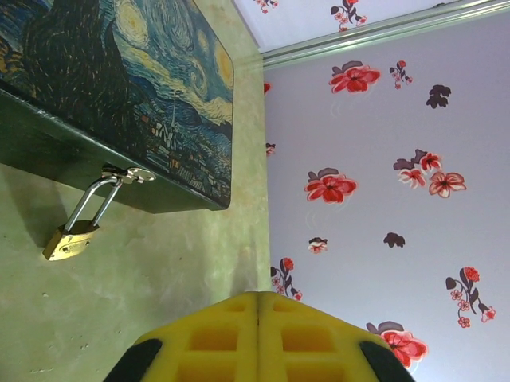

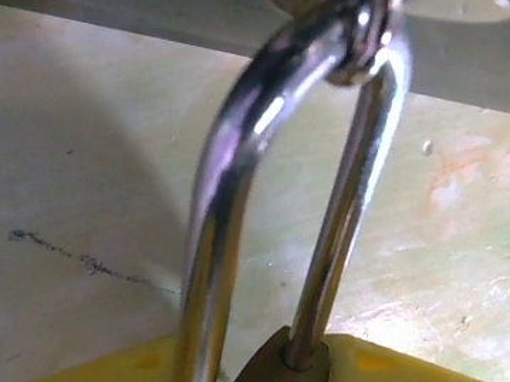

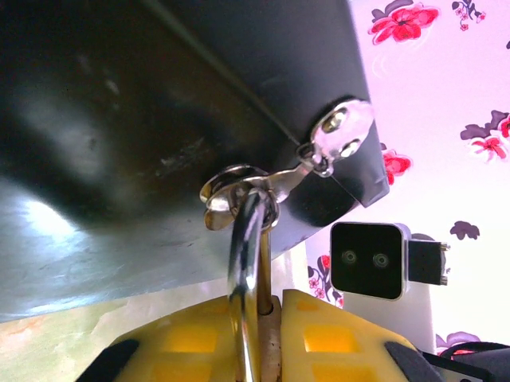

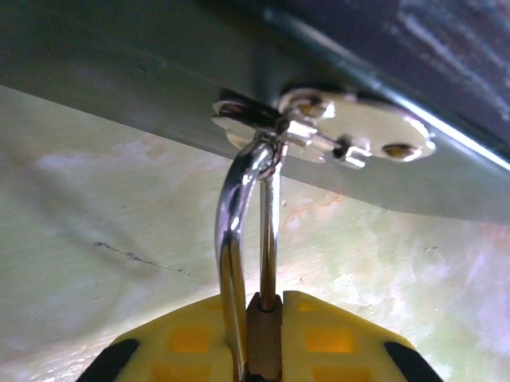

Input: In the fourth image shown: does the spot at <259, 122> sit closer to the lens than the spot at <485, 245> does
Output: yes
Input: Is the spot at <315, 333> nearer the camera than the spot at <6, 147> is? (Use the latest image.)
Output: yes
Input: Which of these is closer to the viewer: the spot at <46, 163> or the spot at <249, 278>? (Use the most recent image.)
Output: Looks like the spot at <46, 163>.
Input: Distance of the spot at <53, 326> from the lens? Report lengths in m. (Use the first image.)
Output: The spot at <53, 326> sits about 0.22 m away.
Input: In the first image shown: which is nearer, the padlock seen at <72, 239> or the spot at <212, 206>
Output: The padlock seen at <72, 239> is closest.
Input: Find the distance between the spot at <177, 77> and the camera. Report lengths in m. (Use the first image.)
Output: I'd estimate 0.24 m.
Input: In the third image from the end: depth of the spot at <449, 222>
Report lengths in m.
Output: Roughly 0.11 m.
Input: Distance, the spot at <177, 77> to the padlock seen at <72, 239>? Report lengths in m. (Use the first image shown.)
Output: About 0.14 m.
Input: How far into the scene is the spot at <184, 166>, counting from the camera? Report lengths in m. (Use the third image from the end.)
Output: Approximately 0.09 m.
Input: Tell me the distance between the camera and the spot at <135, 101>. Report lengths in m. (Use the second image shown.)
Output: I'd estimate 0.09 m.
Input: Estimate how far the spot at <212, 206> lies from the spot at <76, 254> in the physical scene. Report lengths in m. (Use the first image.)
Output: Around 0.12 m, point to point.
